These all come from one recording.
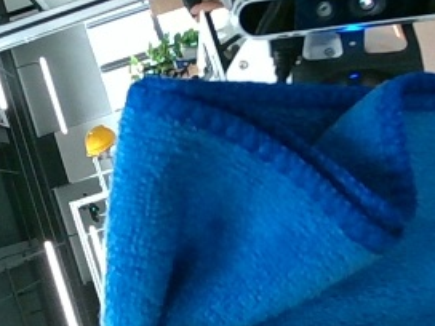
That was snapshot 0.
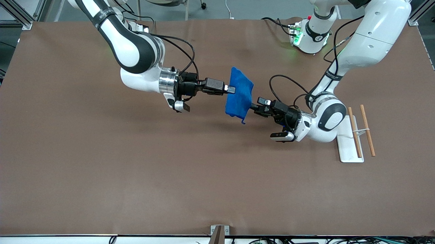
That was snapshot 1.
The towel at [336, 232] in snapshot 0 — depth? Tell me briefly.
12.9cm or so.
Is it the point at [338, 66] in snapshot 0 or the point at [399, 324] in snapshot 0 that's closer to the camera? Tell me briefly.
The point at [399, 324] in snapshot 0, I think.
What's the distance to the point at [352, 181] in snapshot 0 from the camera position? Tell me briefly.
Looks like 12.9cm.
